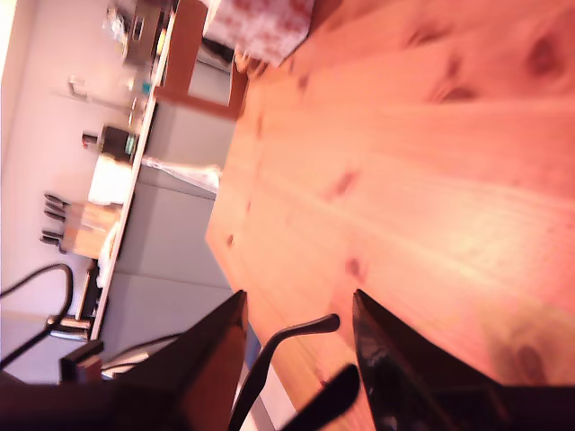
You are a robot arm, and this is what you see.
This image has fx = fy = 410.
For the spot at pixel (489,110) versus the spot at pixel (58,98), the deeper object is the spot at pixel (58,98).
The camera is separated from the spot at pixel (49,18) by six feet.
The range from the camera to the spot at pixel (212,191) is six feet.
